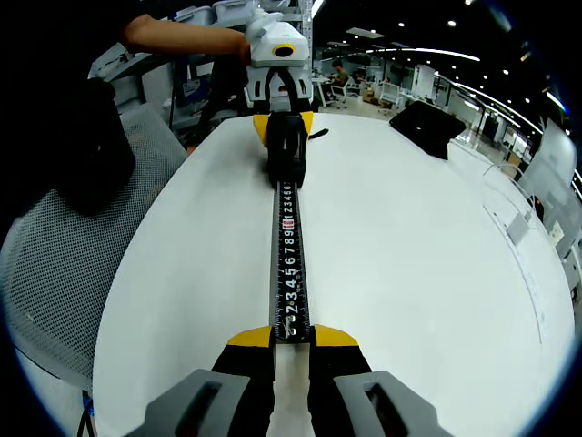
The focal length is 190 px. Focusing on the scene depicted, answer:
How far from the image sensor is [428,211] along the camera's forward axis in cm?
21.5

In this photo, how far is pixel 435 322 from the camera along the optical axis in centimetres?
12.1

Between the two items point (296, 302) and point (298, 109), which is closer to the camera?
point (296, 302)

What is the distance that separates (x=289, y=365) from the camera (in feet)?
0.357

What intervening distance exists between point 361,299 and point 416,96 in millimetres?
5056

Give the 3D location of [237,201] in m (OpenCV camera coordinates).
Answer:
(-0.066, -0.035, 0.222)

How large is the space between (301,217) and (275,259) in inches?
2.70

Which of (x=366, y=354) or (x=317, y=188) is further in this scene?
(x=317, y=188)

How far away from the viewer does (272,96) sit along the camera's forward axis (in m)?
0.238

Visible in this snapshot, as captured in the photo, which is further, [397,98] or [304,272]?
[397,98]

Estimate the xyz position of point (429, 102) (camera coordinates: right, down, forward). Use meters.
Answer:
(3.303, -3.110, 2.964)

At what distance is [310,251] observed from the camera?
0.174 meters

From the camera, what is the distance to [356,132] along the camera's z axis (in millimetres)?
399

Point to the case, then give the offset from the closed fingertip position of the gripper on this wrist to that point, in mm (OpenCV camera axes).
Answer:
(285, 150), offset (-11, -152, 76)

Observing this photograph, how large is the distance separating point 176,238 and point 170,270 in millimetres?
41

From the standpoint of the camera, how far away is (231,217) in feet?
0.669

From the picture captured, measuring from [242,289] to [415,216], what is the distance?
215mm

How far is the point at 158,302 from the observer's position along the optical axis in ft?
0.437

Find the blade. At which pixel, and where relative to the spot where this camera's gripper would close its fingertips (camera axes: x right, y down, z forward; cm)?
[289,263], offset (-0.6, -3.7, 2.3)
